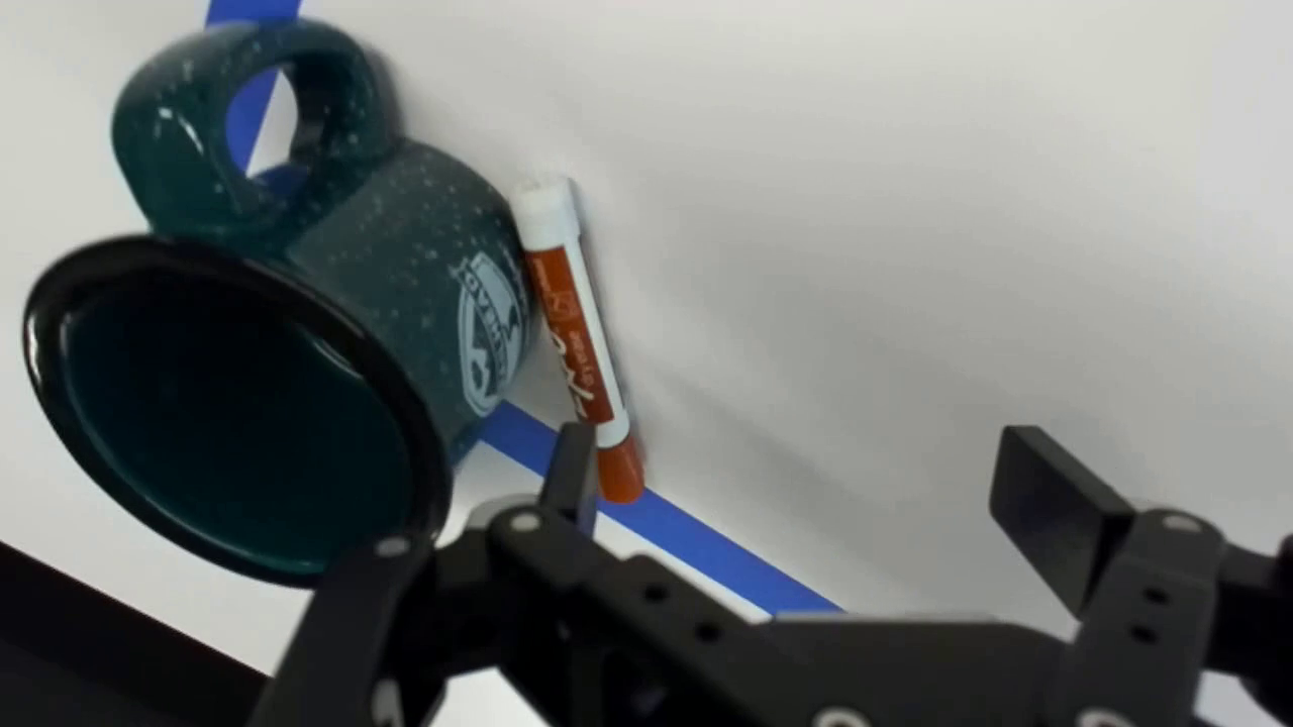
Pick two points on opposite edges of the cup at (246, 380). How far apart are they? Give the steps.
Actual size ~ 13.3 cm
Endpoints: (170, 540), (383, 97)
Apparent size = sqrt((383 - 170)**2 + (540 - 97)**2) = 492 px
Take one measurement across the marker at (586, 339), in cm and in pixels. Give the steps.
Actual size ~ 1.6 cm
Endpoints: (555, 347), (604, 335)
Apparent size = sqrt((604 - 555)**2 + (347 - 335)**2) = 50 px
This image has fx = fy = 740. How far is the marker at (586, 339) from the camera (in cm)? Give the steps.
Depth = focal length * actual size / apparent size = 740 * 1.6 / 50 = 23.7 cm
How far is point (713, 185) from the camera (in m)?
0.22
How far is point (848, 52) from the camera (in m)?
0.19
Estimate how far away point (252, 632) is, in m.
0.38
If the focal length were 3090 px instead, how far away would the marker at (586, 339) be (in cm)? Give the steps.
Depth = focal length * actual size / apparent size = 3090 * 1.6 / 50 = 98.9 cm
